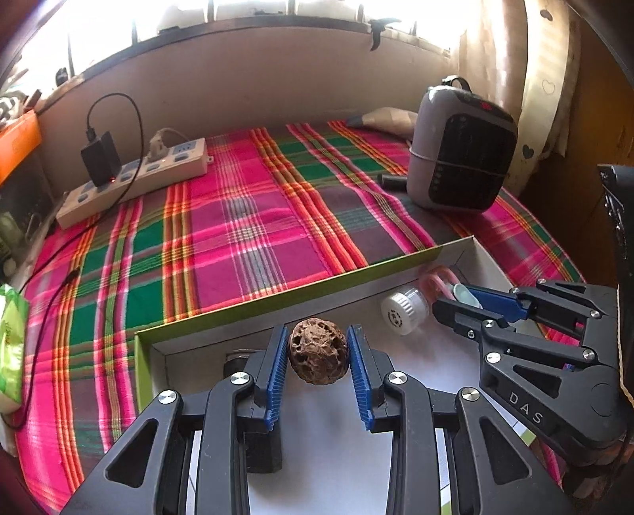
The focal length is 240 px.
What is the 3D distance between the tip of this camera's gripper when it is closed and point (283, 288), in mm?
50

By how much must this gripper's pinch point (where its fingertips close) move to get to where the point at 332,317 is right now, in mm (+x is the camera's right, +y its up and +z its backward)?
(10, 4, -25)

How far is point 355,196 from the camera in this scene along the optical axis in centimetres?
24.2

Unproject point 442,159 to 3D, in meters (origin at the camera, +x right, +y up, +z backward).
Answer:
(0.113, 0.099, -0.183)

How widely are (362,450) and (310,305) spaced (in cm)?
9.2

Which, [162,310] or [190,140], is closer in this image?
[162,310]

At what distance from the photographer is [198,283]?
168 millimetres

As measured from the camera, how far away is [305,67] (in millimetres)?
327

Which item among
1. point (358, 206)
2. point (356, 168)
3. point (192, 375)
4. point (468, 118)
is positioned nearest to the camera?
point (192, 375)

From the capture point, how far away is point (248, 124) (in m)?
0.375

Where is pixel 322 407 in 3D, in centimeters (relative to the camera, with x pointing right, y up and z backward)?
(0.3, -7.8, -12.2)

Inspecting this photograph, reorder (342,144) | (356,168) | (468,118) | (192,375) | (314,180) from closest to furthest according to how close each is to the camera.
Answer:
(192,375) → (468,118) → (314,180) → (356,168) → (342,144)

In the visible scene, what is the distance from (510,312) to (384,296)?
90mm

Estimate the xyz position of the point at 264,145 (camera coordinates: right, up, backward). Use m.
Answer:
(-0.076, 0.180, -0.319)

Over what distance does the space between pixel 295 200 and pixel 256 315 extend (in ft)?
0.455

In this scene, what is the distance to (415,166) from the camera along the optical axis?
20.5cm

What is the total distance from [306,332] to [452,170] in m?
0.198

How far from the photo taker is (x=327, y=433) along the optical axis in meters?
0.112

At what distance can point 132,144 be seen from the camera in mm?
300

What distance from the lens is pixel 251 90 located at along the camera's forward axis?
331 millimetres

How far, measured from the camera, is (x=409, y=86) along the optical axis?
408 millimetres

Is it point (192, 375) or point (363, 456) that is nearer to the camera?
point (363, 456)

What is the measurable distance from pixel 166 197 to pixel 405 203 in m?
0.270

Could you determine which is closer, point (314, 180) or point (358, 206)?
point (358, 206)

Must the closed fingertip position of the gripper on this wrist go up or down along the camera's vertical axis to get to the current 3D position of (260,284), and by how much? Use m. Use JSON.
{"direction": "up", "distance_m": 0.024}

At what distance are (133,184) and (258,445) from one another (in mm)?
309

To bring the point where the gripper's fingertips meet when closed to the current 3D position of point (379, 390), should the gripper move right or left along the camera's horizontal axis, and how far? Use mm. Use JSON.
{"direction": "right", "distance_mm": 21}
